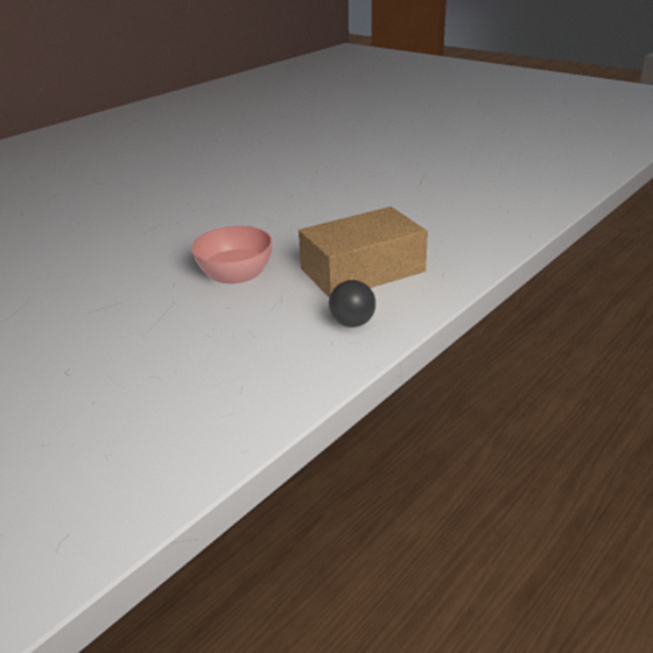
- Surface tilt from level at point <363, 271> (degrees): 90
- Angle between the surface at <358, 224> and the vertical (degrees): 90
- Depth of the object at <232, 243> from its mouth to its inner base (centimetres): 2
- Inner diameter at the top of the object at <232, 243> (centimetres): 7
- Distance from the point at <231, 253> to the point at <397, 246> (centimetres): 17
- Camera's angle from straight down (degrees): 56
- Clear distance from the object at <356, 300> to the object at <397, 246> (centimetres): 2
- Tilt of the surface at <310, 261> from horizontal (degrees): 90
